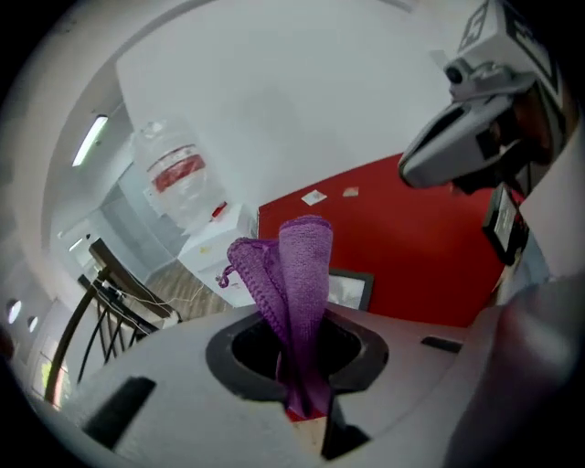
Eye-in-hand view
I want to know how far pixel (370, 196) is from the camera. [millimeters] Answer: 460 millimeters
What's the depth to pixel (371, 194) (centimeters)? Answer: 46.9 centimeters
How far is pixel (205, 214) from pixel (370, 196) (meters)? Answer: 0.619 meters
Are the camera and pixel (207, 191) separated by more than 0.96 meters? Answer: no
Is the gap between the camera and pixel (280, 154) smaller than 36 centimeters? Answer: no
